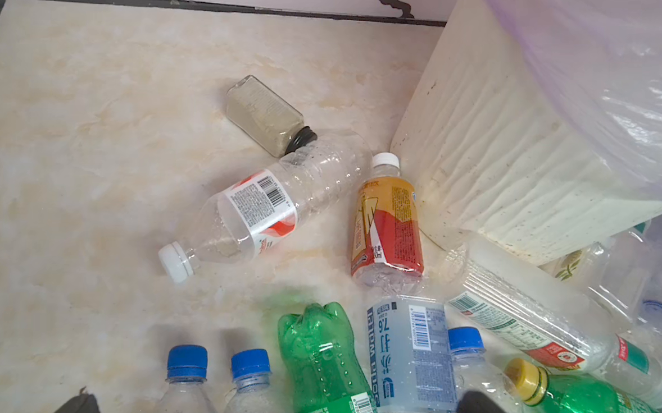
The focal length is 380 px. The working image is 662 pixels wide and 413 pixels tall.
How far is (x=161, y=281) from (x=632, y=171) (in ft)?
1.12

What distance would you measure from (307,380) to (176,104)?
320 mm

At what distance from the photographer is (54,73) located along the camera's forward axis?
1.300 feet

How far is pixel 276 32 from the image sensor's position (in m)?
0.53

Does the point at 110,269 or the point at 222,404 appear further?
the point at 110,269

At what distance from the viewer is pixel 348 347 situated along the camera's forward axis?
29.4cm

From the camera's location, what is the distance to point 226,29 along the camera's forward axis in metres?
0.50

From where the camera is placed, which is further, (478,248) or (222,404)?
(478,248)

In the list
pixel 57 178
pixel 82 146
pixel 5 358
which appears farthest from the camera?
pixel 82 146

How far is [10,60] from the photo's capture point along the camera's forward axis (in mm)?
389

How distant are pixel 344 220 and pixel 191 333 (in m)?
0.19

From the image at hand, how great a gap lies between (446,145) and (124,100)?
348 millimetres

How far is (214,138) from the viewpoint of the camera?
0.41 m

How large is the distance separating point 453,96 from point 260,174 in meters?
0.17

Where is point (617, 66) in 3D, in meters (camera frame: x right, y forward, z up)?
(0.143, 0.217, 0.067)

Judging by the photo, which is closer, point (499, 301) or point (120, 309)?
point (120, 309)

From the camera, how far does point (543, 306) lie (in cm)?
35.7

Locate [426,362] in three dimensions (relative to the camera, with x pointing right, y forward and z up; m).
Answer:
(0.070, 0.301, -0.110)

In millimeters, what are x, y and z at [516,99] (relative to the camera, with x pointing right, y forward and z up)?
(123, 281, 69)

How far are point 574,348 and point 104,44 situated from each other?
22.75 inches

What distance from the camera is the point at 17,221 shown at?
12.19 inches

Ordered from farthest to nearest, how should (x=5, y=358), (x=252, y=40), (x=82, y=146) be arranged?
(x=252, y=40), (x=82, y=146), (x=5, y=358)

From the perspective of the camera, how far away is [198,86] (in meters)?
0.44
